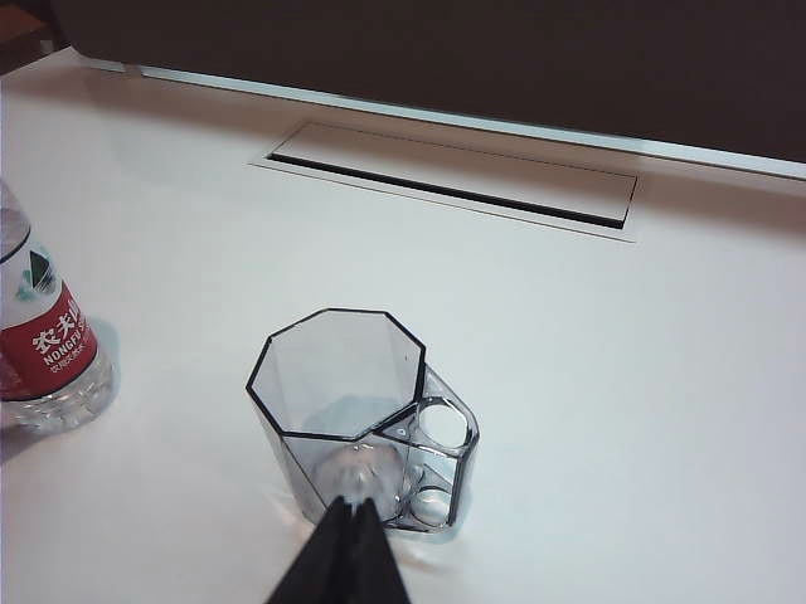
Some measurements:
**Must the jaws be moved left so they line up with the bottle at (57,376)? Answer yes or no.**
yes

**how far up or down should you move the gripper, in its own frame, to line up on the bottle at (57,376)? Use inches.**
down: 5.2 in

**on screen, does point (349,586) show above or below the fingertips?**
below

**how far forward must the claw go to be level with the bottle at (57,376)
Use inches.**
7.7 in

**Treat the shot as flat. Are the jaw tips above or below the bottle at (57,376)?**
below

